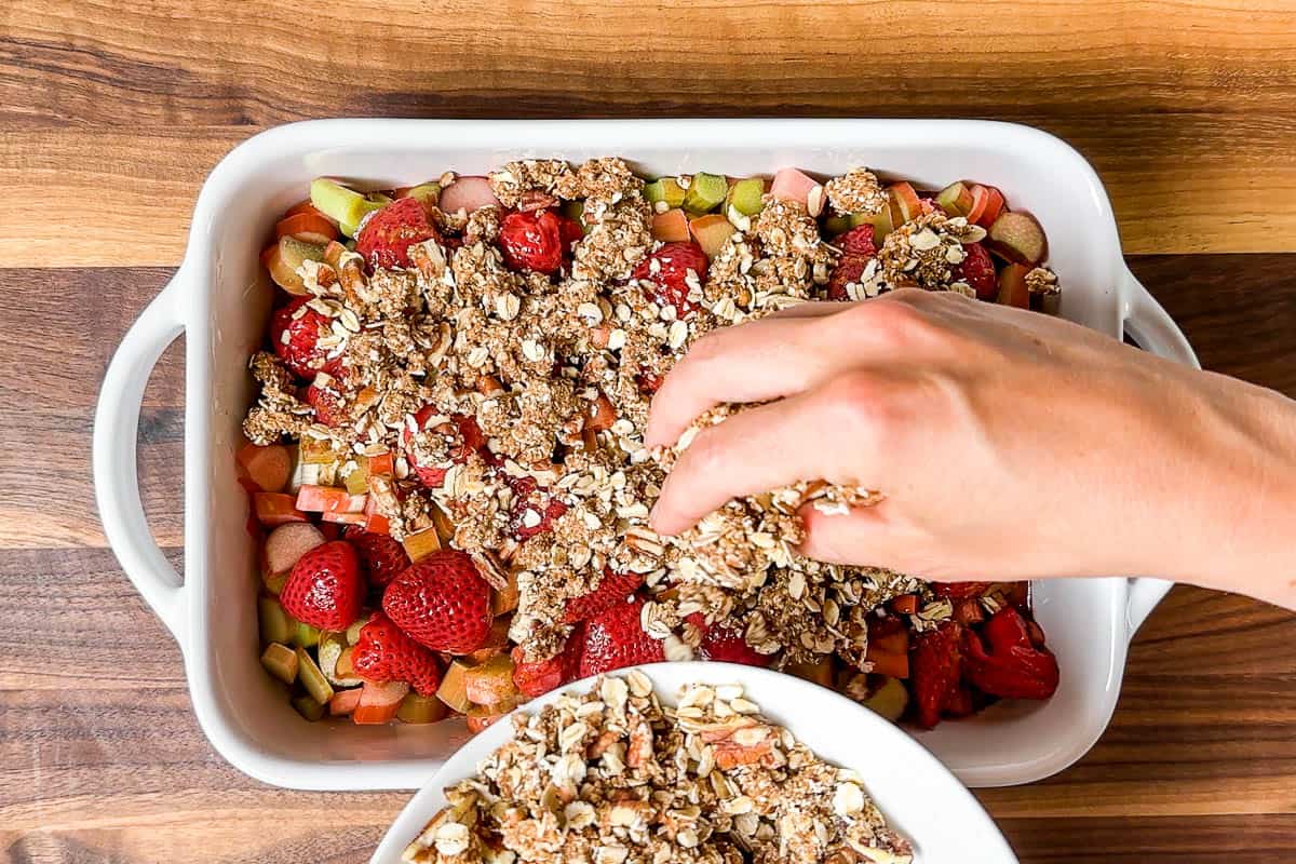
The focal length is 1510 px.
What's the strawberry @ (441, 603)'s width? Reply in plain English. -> 1.4 inches or so.
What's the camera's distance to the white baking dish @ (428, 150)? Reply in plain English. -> About 21.4 inches.
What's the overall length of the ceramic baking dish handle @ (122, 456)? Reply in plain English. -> 5.2 inches, roughly.
